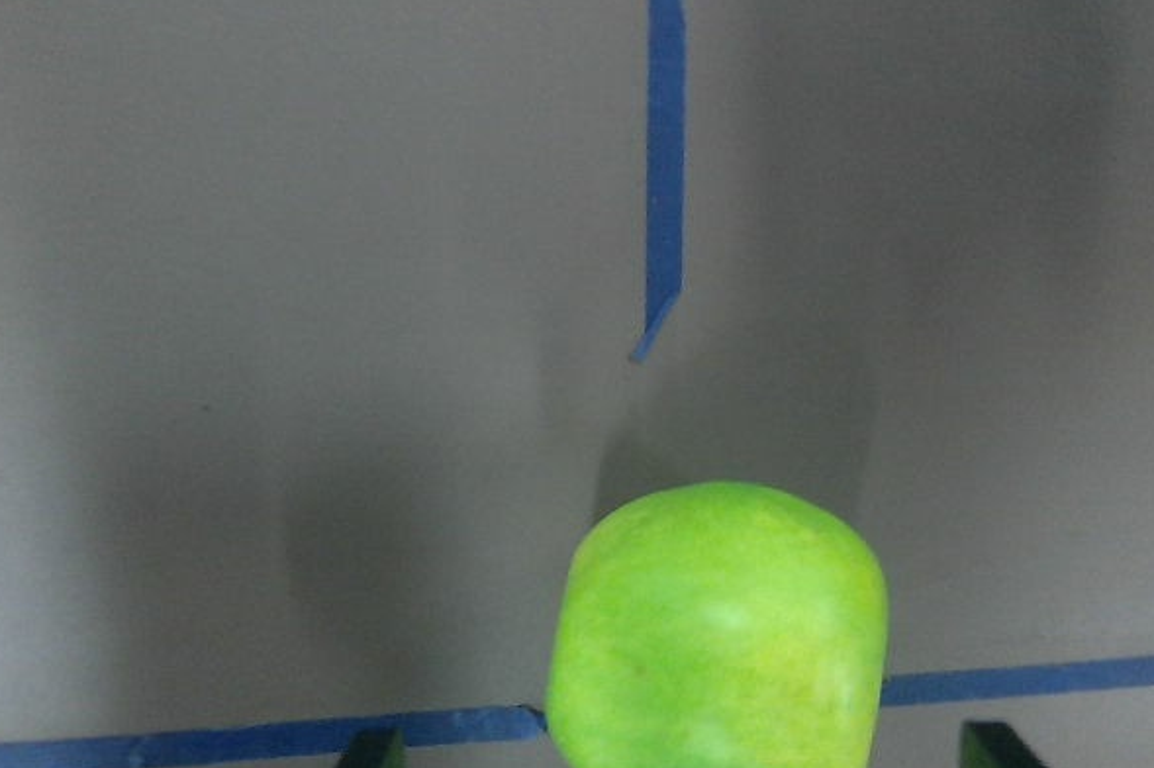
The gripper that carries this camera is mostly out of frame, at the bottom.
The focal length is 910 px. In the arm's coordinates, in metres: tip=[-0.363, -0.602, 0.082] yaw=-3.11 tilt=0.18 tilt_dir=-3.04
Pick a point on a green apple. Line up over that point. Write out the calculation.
Green apple: at (714, 684)
Where the gripper would land: (642, 686)
Offset right in the picture ≈ 0.013 m
Offset up in the picture ≈ 0.002 m
Picture right, in the arm's axes = (cos(yaw), sin(yaw)) = (cos(-3.11), sin(-3.11)) = (-1.000, -0.032)
Picture up, in the arm's axes = (-sin(yaw), cos(yaw)) = (0.032, -1.000)
Move = offset right * picture right + offset up * picture up = 0.013 * (-1.000, -0.032) + 0.002 * (0.032, -1.000) = (-0.013, -0.002) m
Goal = tip + move = (-0.363, -0.602) + (-0.013, -0.002) = (-0.376, -0.604) m
Length of the move = sqrt((-0.013)^2 + (-0.002)^2) = 0.013 m
Lined up already (within 0.02 m)? 0.013 < 0.02, so yes
